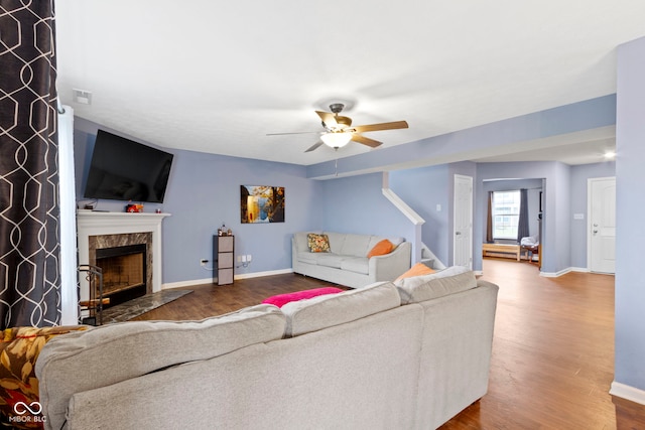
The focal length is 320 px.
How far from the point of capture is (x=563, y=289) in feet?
17.0

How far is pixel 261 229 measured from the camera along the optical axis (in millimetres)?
6199

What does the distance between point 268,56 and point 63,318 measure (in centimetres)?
284

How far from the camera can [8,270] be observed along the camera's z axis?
1.50m

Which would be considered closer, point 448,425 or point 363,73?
point 448,425

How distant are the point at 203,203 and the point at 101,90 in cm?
286

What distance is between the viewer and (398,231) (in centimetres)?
558

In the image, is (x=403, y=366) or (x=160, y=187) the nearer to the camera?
(x=403, y=366)

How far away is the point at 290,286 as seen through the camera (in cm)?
537

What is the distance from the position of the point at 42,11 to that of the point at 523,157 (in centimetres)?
694

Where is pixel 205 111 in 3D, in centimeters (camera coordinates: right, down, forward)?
(-124, -110, 334)

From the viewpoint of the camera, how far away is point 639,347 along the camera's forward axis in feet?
6.77

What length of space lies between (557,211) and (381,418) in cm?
680

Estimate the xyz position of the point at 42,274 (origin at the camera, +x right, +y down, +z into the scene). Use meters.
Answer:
(-1.43, 0.30, 1.62)

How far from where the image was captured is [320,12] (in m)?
1.75

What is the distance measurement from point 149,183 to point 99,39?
297 centimetres

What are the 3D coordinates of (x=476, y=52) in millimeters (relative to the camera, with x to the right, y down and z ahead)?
(1057, -1116, 2176)

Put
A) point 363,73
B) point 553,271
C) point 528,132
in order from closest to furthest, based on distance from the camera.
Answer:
point 363,73 → point 528,132 → point 553,271

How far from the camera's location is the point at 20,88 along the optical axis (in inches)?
58.9

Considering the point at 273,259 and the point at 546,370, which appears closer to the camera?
the point at 546,370

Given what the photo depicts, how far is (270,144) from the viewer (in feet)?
15.8

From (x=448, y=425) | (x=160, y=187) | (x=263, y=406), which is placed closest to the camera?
(x=263, y=406)

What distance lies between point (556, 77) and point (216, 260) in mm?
5235
